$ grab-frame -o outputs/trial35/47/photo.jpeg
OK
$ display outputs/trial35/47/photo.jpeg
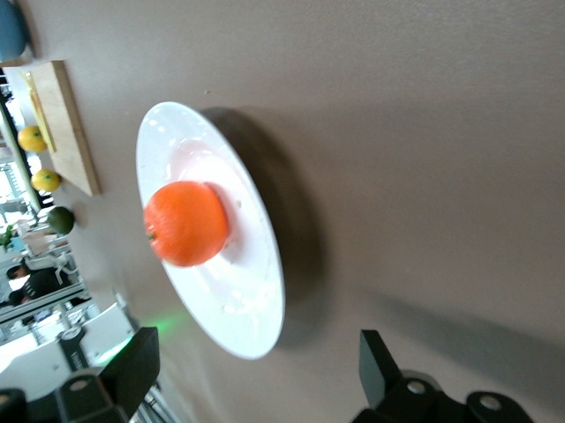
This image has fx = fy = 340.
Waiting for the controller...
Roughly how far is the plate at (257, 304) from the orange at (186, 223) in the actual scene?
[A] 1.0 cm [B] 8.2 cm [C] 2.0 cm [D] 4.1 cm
B

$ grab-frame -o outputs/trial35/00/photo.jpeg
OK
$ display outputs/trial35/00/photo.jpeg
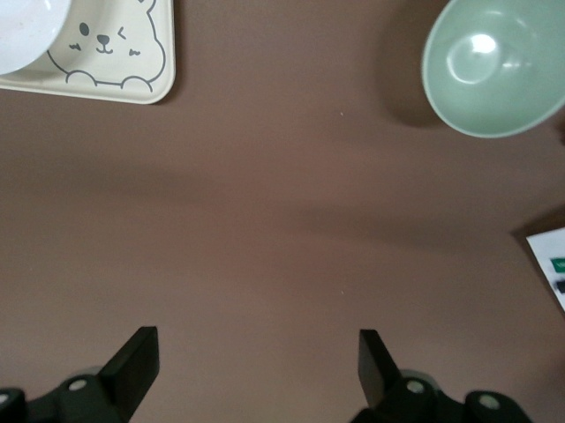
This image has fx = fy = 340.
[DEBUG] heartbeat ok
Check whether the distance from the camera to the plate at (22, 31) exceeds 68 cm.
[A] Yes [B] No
B

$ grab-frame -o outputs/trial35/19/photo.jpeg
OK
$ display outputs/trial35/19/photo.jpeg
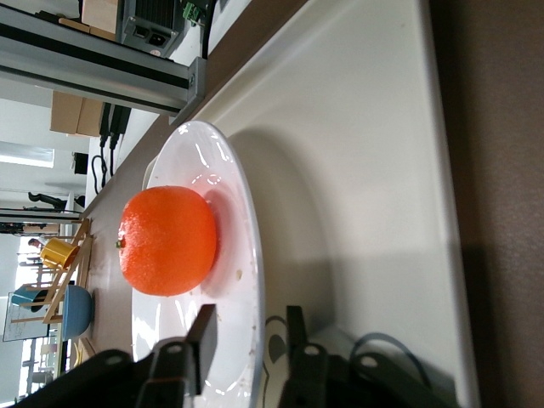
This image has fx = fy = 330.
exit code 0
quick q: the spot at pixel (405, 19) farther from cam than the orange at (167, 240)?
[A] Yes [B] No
B

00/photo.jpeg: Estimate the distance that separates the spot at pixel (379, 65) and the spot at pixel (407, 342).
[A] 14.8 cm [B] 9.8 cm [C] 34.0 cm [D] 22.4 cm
C

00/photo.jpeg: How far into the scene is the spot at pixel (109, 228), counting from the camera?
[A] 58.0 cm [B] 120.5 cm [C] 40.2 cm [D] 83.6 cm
C

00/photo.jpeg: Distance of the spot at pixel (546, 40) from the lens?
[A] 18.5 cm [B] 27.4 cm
B

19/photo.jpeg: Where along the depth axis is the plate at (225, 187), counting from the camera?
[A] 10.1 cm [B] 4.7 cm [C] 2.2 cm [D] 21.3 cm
D

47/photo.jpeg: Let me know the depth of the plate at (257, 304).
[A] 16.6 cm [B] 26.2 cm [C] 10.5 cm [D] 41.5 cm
B

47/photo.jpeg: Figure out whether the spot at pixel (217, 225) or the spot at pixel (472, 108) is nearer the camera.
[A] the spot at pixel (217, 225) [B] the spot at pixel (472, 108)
B

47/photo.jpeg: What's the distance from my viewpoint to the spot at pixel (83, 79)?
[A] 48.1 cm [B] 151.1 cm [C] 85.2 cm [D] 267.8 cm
A

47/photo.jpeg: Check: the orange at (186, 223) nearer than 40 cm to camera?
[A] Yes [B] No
A

